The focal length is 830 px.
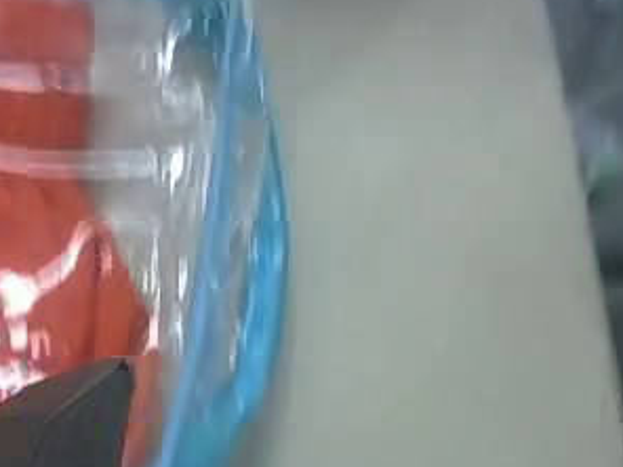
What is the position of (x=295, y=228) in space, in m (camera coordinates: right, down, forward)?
(-0.005, -0.001, 0.259)

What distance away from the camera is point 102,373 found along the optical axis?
0.295 ft

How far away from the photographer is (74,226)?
0.217 meters

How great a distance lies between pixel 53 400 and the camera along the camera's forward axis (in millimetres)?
79

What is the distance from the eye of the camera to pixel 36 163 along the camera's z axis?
0.231 metres

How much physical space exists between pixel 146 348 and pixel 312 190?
0.293 feet

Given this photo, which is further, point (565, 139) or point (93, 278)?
point (565, 139)

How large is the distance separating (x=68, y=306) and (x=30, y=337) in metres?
0.012

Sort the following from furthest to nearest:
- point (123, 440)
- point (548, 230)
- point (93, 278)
point (548, 230), point (93, 278), point (123, 440)

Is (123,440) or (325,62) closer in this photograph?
(123,440)

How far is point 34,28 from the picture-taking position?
0.851 ft

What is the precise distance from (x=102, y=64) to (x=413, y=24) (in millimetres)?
130

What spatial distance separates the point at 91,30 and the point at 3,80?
0.119ft

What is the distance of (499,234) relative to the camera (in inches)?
10.72

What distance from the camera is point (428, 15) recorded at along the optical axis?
0.338 m

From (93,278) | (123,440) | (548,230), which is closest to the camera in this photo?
(123,440)

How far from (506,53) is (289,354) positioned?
0.539ft

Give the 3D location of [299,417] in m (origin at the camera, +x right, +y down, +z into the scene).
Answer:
(-0.003, 0.050, 0.220)

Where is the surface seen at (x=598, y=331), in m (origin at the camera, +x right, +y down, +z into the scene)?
(0.088, 0.030, 0.253)

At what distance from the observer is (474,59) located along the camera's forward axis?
325 millimetres

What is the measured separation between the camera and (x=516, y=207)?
0.281 meters

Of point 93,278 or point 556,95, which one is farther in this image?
point 556,95

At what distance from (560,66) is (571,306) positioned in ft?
0.376
